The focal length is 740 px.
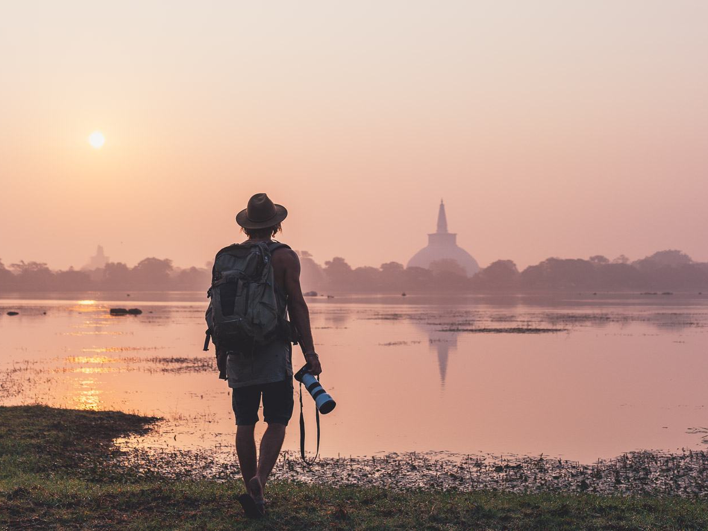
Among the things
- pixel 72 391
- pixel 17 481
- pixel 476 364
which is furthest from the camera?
pixel 476 364

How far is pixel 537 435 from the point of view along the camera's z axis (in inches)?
544

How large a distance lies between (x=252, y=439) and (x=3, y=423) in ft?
24.3

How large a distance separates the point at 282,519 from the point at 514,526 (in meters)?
2.04

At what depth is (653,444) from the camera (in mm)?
12952

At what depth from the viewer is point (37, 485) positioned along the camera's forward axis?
25.7 feet

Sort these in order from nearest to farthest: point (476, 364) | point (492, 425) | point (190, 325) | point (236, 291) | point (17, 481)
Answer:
point (236, 291) < point (17, 481) < point (492, 425) < point (476, 364) < point (190, 325)

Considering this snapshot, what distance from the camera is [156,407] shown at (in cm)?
1631

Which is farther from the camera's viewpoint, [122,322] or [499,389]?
[122,322]

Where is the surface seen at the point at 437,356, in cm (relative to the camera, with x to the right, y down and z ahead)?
(324, 355, 2876)

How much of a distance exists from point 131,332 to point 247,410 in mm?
38030

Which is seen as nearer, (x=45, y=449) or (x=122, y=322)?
(x=45, y=449)

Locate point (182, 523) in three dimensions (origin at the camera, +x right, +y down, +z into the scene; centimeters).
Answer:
(-146, 220, 629)

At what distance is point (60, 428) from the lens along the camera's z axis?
12.4 meters

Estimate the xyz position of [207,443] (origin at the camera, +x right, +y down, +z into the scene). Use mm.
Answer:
(-2452, 2982, 12362)

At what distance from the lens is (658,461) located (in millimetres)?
11149

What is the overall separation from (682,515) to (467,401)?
11.2 m

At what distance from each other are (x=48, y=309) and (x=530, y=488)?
73.9 meters

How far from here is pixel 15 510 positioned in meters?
6.55

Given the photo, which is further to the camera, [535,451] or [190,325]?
[190,325]

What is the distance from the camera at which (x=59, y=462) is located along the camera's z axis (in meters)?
10.2

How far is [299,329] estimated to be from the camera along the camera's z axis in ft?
21.6

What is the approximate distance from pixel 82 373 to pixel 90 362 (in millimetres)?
3622
